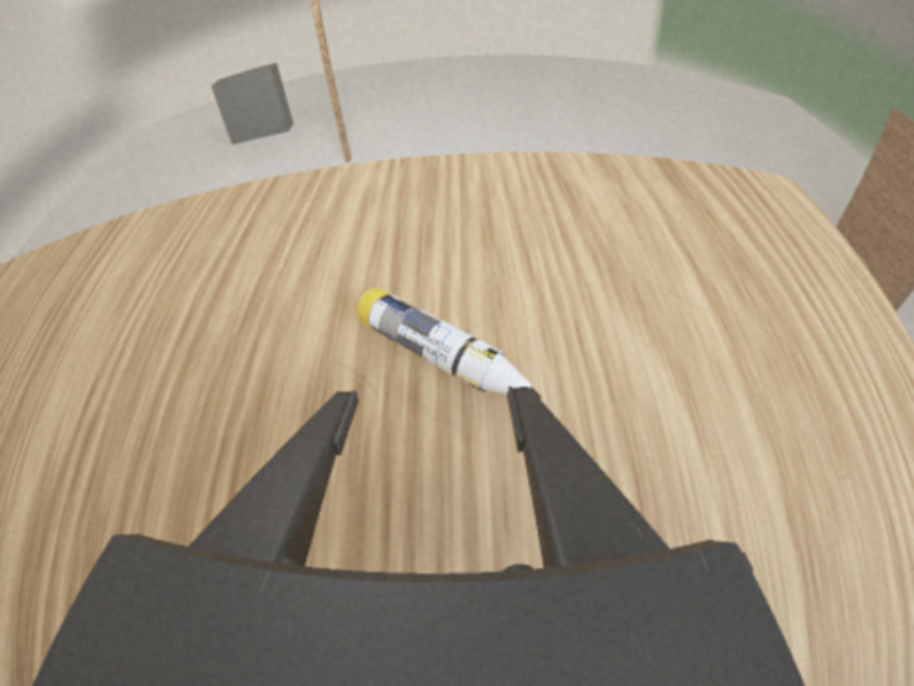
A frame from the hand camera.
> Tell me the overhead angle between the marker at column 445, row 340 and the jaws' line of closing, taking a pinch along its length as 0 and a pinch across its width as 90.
36 deg
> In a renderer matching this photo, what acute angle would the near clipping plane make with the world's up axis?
53 deg
